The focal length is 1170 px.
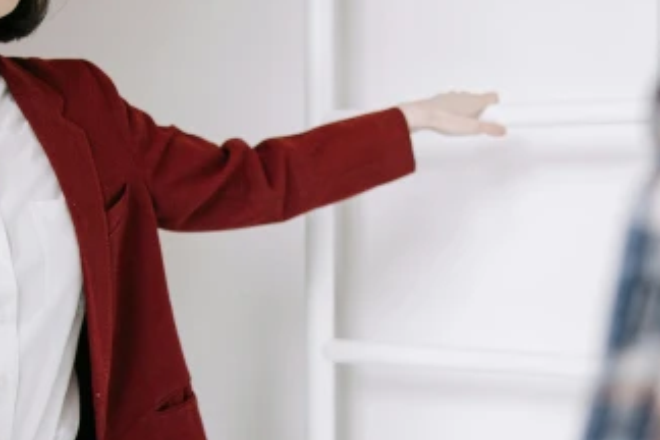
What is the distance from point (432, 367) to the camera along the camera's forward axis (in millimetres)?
1577

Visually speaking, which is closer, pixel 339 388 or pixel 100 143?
pixel 100 143

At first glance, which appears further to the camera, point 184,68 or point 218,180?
point 184,68

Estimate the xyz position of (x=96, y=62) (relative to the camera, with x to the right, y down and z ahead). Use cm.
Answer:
(-40, -27, 203)

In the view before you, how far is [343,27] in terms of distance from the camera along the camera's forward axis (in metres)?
1.74

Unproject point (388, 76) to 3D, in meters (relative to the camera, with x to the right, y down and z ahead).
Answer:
(0.08, -0.21, 1.70)

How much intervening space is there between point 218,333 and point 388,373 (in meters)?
0.33

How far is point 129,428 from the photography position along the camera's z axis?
1448mm

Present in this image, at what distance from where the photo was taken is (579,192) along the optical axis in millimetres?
1524

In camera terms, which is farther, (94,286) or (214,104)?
(214,104)

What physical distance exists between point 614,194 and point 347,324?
467 millimetres

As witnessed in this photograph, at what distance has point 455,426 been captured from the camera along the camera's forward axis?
5.39ft

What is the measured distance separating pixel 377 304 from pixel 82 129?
507 mm

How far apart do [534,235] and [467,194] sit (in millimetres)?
117

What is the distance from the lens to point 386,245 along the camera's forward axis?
172 cm

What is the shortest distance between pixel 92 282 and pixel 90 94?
0.89 ft

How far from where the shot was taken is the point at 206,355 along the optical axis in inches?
75.5

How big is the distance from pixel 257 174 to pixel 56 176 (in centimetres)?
25

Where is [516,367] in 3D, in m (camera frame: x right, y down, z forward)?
(0.23, 0.18, 1.42)

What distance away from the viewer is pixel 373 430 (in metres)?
1.73

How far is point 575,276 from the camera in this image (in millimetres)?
1532
